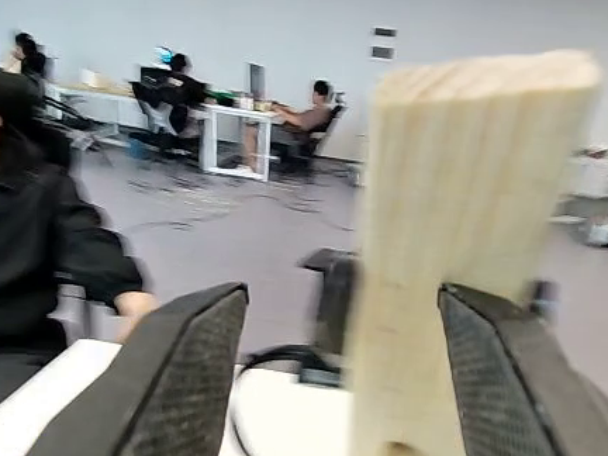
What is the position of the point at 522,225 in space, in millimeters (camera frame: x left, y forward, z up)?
(-46, 87, 0)

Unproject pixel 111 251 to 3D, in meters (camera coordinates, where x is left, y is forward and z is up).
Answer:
(0.455, 1.049, -0.058)

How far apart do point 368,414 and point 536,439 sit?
0.070 m

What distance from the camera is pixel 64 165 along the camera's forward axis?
120.9 cm

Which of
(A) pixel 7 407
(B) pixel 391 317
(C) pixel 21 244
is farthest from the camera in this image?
(C) pixel 21 244

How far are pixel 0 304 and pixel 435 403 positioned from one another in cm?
110.0

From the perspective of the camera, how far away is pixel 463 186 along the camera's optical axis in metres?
0.087

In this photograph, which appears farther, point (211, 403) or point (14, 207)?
point (14, 207)

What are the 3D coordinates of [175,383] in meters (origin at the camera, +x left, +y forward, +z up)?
(0.020, 0.066, -0.024)

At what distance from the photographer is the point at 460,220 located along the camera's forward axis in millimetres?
90

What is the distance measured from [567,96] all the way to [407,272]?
0.047 meters

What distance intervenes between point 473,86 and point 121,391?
81 mm

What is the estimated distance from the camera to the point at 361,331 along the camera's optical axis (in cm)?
10.7

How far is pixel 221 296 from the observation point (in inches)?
3.47

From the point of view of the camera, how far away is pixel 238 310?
94mm

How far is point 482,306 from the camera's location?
0.078 m

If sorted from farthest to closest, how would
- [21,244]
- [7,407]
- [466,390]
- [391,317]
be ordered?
[21,244] > [7,407] > [391,317] > [466,390]

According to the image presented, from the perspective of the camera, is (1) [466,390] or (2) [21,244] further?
(2) [21,244]

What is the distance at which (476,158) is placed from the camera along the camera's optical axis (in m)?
0.085

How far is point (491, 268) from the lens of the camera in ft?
0.303

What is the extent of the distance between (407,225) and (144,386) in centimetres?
6.1

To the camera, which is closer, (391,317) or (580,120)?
(580,120)

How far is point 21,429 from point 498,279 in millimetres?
621
